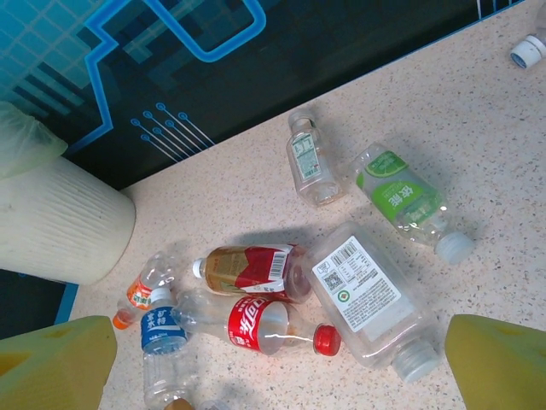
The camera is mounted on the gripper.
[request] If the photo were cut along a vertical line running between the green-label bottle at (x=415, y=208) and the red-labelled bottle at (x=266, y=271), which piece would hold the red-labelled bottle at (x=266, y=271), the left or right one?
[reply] left
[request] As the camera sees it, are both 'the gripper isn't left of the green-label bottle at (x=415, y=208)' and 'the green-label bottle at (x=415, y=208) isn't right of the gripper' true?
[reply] no
